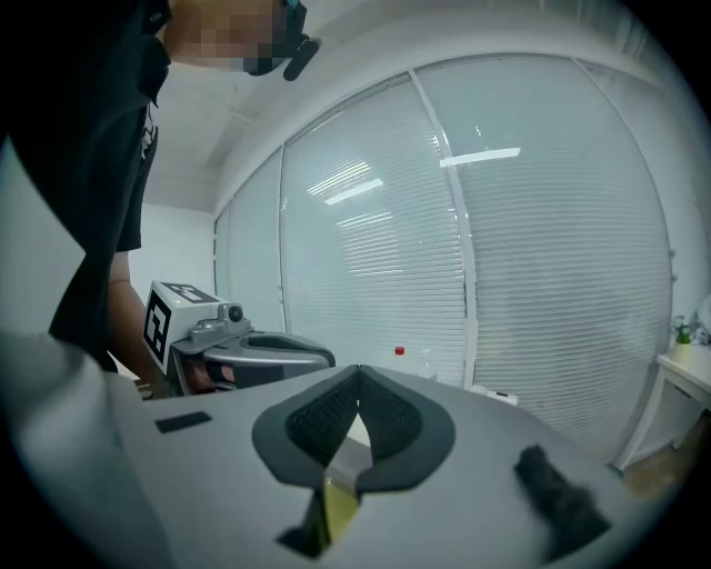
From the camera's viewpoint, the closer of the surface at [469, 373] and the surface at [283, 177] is the surface at [469, 373].
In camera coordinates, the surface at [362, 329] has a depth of 82.0 cm.
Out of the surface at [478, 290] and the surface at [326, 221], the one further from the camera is the surface at [326, 221].
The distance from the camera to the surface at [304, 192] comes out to 101.4 cm.
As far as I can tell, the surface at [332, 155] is 88.5 cm from the camera.
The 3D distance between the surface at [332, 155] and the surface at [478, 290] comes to 107.4 cm.
